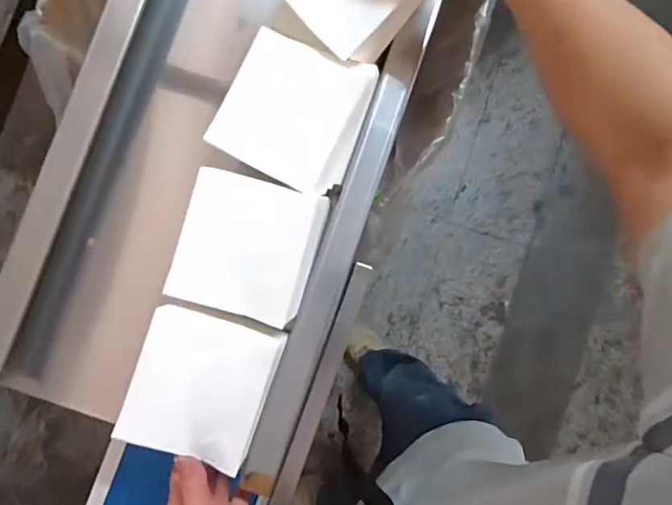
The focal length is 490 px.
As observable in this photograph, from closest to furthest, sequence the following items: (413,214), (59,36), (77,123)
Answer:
(77,123) < (59,36) < (413,214)

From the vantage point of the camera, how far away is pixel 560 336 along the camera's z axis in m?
1.51

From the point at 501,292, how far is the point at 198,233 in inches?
48.64

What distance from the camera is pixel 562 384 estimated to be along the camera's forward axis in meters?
1.51

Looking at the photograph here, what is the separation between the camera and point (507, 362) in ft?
5.35

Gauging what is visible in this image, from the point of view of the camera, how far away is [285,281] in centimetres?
42.6

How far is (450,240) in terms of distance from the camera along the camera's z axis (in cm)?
147.6

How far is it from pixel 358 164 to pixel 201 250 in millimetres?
172

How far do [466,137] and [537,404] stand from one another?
80.1 centimetres

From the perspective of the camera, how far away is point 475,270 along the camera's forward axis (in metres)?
1.48

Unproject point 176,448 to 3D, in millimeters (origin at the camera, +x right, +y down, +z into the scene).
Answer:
(-138, 169, 420)

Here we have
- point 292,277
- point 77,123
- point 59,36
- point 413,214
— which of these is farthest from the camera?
point 413,214

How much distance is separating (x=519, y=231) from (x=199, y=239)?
1.24 metres

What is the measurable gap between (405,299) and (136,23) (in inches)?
44.66

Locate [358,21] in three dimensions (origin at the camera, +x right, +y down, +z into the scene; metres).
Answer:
(0.021, -0.207, 0.435)

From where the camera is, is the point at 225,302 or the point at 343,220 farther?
the point at 343,220

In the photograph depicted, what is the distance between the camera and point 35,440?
54.77 inches

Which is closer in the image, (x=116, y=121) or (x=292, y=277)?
(x=292, y=277)

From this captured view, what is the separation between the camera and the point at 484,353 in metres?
1.46

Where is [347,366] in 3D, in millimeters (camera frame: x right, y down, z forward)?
(34, 331, 1413)

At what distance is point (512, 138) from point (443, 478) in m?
1.16

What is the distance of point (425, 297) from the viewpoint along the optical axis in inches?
58.00
